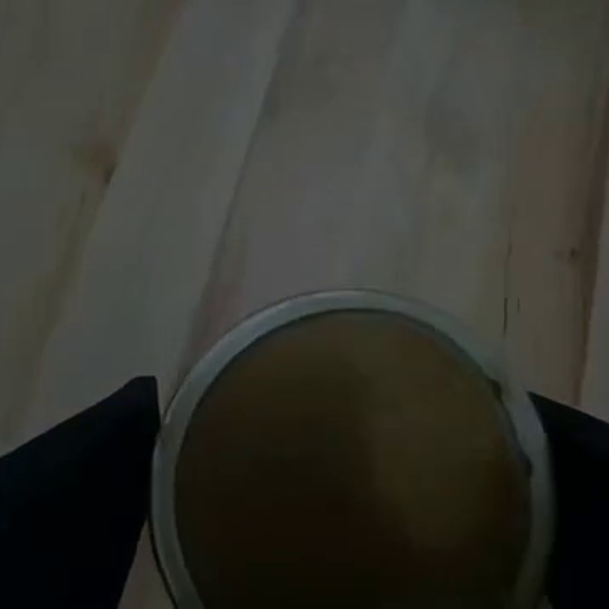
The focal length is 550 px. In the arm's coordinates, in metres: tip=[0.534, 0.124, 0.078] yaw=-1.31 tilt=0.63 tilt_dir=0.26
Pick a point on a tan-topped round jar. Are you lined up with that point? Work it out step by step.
Tan-topped round jar: pixel (349, 457)
Spot straight below the gripper: (330, 400)
Gap right in the image ~ 0.000 m
Gap up in the image ~ -0.011 m
Image right, in the arm's axes = (cos(yaw), sin(yaw)) = (cos(-1.31), sin(-1.31)) = (0.258, -0.966)
Image up, in the arm's axes = (-sin(yaw), cos(yaw)) = (0.966, 0.258)
Move = gap right * image right + gap up * image up = 0.000 * (0.258, -0.966) + (-0.011) * (0.966, 0.258) = (-0.011, -0.003) m
Target = tip + move = (0.534, 0.124) + (-0.011, -0.003) = (0.523, 0.121) m
Length of the move = sqrt((-0.011)**2 + (-0.003)**2) = 0.011 m
Lined up (within 0.02 m)? 0.011 < 0.02, so yes
